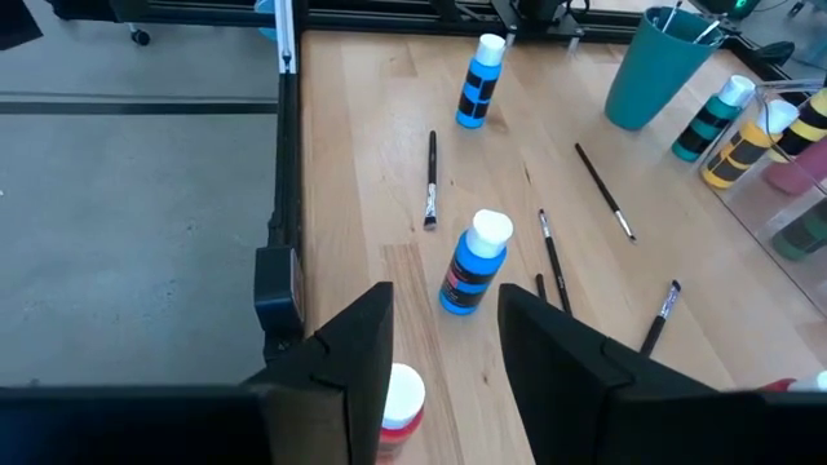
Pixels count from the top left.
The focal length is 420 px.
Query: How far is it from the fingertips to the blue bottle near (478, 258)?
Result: approx 178 mm
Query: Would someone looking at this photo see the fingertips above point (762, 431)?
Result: yes
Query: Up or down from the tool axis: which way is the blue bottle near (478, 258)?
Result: down
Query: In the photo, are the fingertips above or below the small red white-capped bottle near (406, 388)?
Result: above
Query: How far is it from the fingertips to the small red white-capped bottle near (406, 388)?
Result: approx 109 mm
